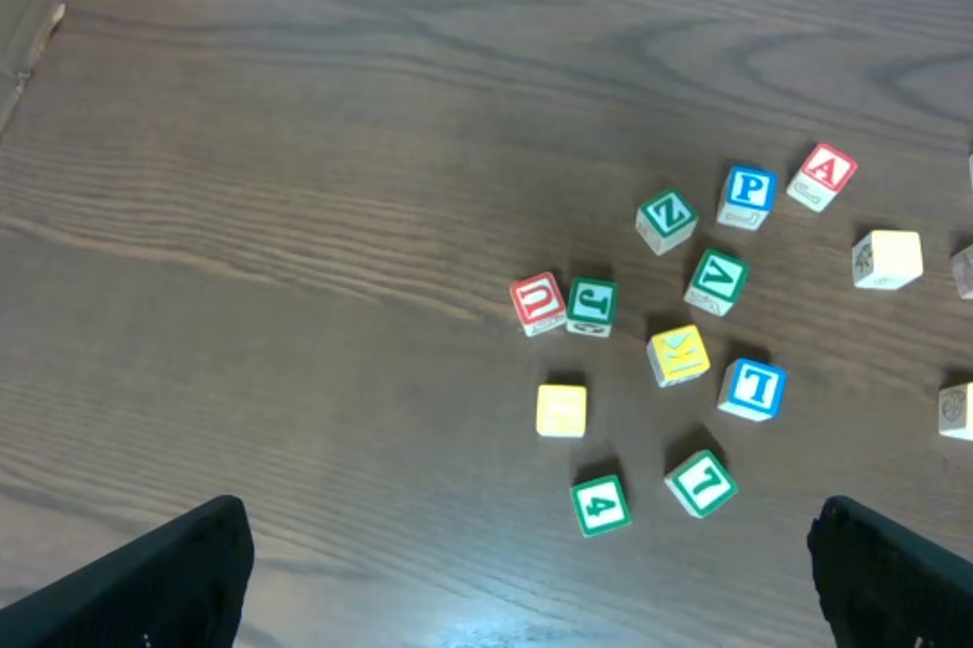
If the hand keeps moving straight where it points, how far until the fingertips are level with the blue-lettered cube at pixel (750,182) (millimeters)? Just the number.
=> 331
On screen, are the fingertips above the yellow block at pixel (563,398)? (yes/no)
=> No
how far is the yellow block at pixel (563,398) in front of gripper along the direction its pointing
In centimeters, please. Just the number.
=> 24.3
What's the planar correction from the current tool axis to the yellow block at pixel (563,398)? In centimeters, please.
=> right by 2.5, down by 13.4
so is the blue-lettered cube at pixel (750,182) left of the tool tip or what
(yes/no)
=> No
